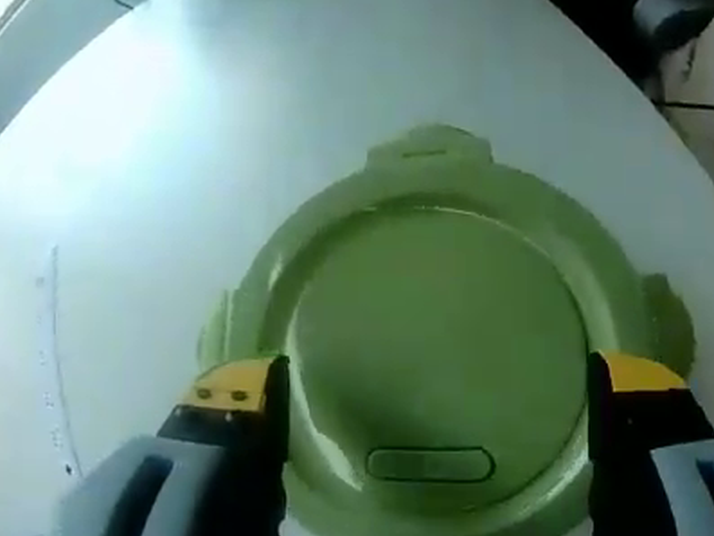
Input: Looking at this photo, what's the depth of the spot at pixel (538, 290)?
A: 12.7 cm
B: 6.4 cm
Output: A
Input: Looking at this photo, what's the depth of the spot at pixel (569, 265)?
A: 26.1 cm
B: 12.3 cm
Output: B
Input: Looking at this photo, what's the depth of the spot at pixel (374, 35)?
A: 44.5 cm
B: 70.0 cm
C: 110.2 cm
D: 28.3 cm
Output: D
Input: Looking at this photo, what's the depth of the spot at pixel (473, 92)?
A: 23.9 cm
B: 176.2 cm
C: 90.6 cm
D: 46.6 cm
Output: A
